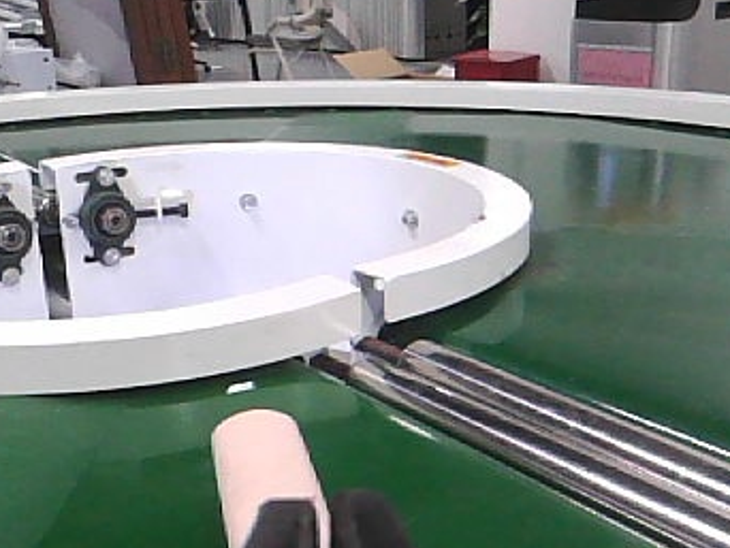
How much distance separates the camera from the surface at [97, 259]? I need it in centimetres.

111.5 centimetres

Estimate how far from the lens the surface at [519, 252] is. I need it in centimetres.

80.4 centimetres

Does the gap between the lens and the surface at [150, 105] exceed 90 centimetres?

yes

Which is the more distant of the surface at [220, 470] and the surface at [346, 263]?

the surface at [346, 263]

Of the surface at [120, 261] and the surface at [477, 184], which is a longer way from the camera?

the surface at [120, 261]

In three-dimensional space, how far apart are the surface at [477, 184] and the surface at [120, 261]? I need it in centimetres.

40.9 centimetres

